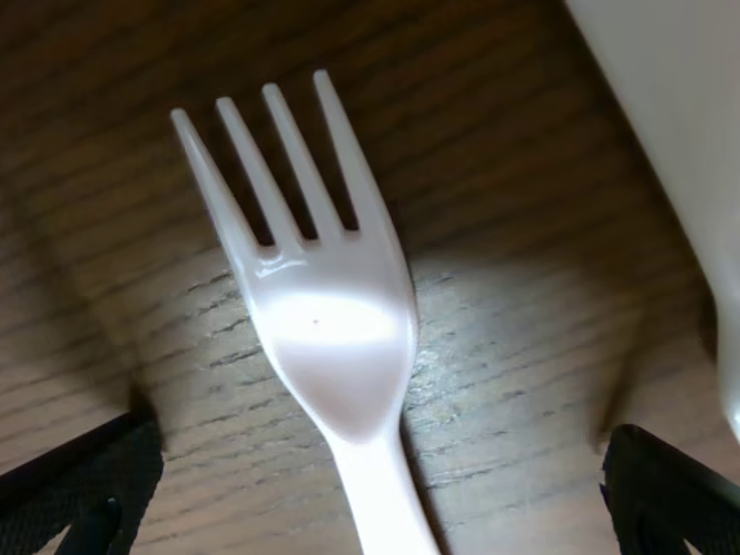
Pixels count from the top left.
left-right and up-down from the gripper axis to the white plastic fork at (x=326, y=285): left: 0.008 metres / up: 0.038 metres
